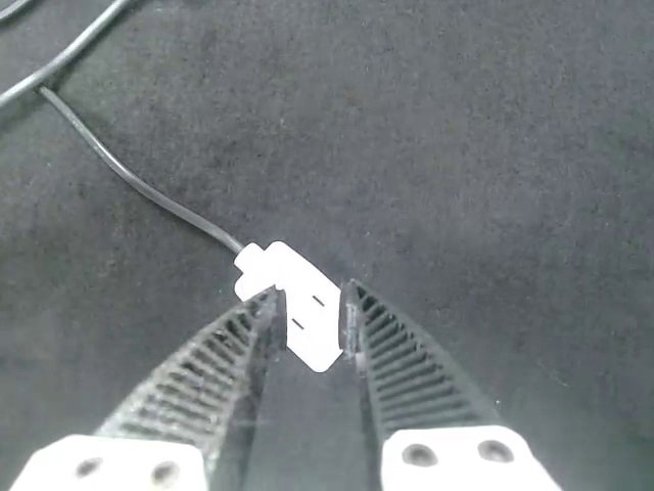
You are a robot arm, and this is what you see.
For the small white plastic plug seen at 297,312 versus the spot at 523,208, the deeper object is the spot at 523,208.
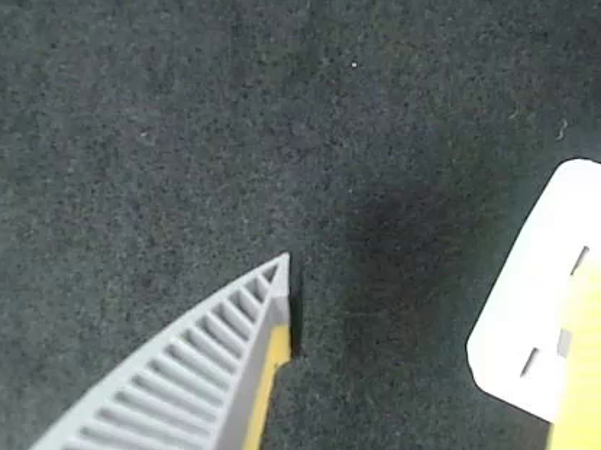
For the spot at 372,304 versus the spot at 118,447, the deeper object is the spot at 372,304.
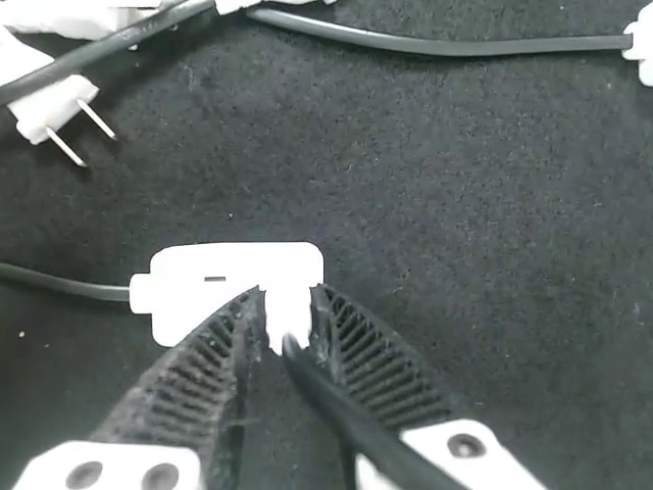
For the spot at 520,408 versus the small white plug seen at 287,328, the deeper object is the spot at 520,408.
